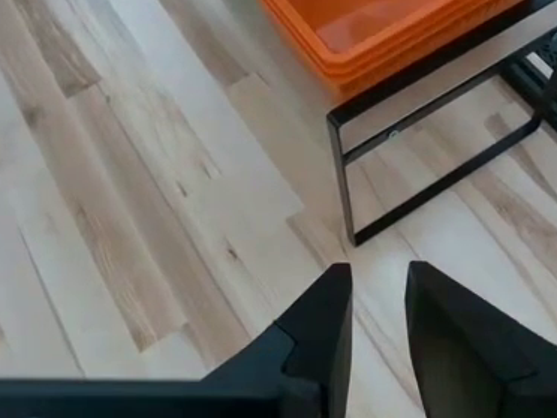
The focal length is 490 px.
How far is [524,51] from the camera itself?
11.78 inches

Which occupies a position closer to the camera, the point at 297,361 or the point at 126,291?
the point at 297,361

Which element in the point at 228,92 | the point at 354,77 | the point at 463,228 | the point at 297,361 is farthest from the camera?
the point at 228,92

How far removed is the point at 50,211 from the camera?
1.567ft

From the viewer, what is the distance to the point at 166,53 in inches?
21.33

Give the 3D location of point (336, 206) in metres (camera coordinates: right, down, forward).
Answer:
(0.053, -0.003, 0.438)

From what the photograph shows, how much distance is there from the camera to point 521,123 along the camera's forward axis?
44.2cm

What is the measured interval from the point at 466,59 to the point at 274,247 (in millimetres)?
232

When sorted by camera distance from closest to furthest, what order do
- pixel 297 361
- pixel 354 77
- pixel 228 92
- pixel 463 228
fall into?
pixel 297 361 < pixel 354 77 < pixel 463 228 < pixel 228 92

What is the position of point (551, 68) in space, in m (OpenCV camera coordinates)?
(0.265, -0.137, 0.442)

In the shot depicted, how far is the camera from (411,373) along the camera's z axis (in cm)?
37.6

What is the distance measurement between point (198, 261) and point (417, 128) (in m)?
0.238

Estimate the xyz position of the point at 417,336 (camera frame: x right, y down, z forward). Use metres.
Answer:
(0.027, 0.025, 0.092)

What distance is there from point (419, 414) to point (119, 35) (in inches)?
19.49

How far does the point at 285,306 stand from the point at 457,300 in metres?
0.336

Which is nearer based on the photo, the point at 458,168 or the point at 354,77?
the point at 354,77

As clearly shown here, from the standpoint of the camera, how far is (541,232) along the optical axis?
1.312 ft

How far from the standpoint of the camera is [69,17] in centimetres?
58.8

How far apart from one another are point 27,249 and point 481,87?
1.491ft

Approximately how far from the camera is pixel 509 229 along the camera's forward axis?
15.97 inches

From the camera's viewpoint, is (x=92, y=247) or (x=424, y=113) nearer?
(x=424, y=113)

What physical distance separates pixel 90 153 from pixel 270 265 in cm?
21.7

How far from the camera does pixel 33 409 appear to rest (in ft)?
0.122
